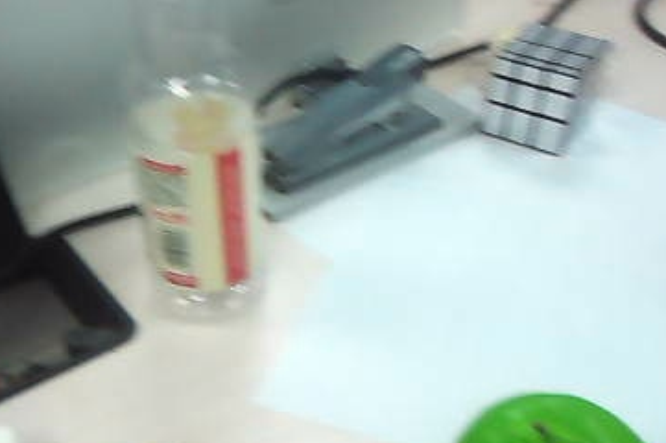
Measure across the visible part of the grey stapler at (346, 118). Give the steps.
True size ≈ 6.0 cm
Endpoints: (331, 87), (372, 170)
Size in the image = √((372 − 331)² + (170 − 87)²) = 93 px
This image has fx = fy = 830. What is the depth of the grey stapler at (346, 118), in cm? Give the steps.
Distance = focal length × true size / size in the image = 830 × 6.0 / 93 = 53.5 cm
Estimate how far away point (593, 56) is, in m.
0.538
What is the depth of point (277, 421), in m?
0.406
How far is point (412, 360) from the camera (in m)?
0.432
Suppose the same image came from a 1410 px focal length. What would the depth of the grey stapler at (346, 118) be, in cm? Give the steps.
Distance = focal length × true size / size in the image = 1410 × 6.0 / 93 = 91.0 cm
